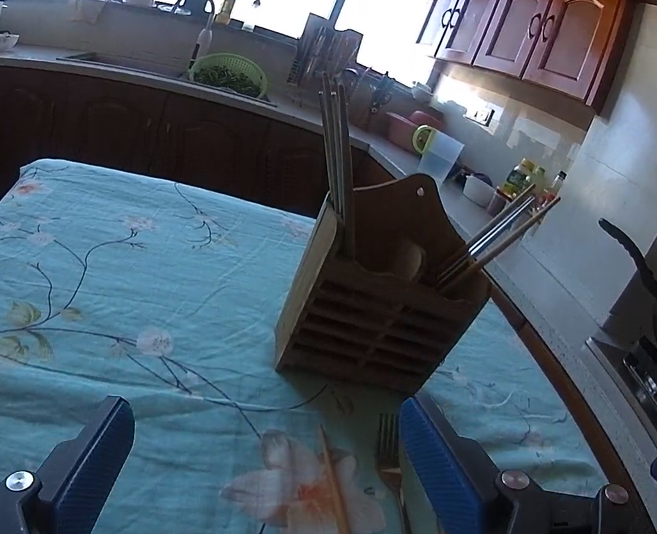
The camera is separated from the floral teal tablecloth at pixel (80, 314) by 27 cm.
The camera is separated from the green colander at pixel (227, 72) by 138 cm.
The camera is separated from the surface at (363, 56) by 185 cm.
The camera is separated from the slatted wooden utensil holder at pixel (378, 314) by 31 cm.
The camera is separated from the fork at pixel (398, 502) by 26 cm.
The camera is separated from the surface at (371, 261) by 34 cm.
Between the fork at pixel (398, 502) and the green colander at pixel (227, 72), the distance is 152 cm.
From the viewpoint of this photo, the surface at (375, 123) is 173 cm away.
